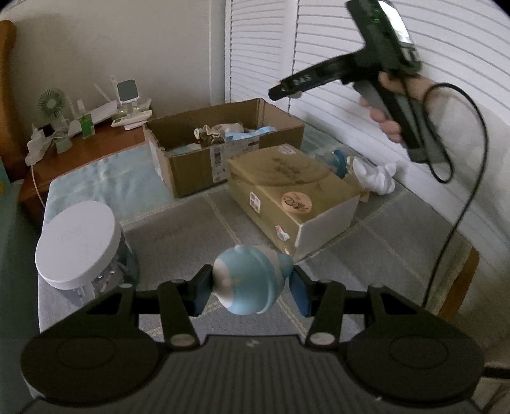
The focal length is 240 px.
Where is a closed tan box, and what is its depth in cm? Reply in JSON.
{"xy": [287, 191], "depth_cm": 23.3}
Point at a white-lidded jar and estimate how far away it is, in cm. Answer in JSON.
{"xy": [76, 242], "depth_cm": 16.8}
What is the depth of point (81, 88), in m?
0.619
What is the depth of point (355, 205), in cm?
24.9
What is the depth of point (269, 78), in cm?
64.6
